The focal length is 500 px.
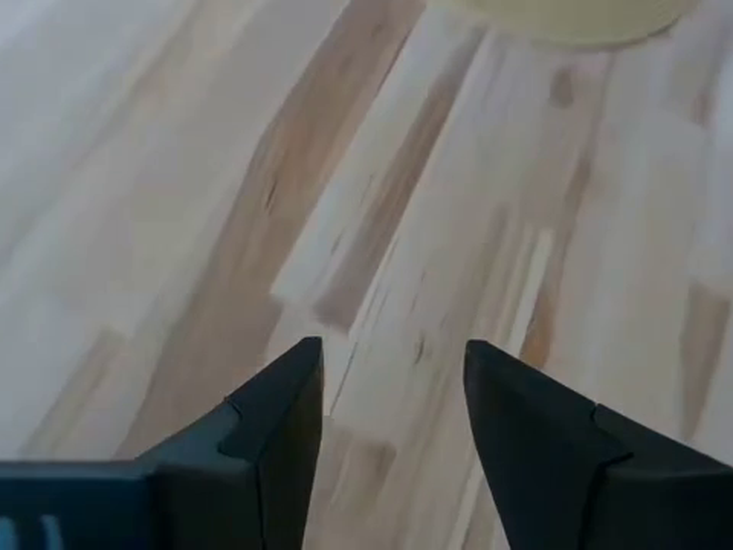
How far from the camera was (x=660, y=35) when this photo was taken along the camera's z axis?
43.8cm

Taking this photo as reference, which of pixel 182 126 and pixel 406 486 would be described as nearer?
pixel 406 486

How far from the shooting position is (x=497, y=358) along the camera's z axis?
0.10m

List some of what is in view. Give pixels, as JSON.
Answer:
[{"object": "pale woven round mat", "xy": [561, 19]}]

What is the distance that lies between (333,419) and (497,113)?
0.782ft

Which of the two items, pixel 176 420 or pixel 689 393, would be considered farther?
pixel 689 393

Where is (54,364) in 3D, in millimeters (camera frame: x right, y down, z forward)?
(-152, 43, 235)

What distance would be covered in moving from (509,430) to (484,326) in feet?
0.74

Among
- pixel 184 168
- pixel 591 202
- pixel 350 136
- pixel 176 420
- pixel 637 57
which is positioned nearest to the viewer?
pixel 176 420

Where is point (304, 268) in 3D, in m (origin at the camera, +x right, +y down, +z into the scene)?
(-0.036, -0.004, 0.284)

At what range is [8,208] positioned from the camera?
25.1 centimetres

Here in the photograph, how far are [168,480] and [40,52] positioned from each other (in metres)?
0.33

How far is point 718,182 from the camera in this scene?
39.5cm

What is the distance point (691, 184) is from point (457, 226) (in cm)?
20.9

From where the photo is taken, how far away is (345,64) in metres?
0.33

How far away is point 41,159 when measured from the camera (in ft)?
0.86

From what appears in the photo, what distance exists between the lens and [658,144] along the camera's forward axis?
39.1cm

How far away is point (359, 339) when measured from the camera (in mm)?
280
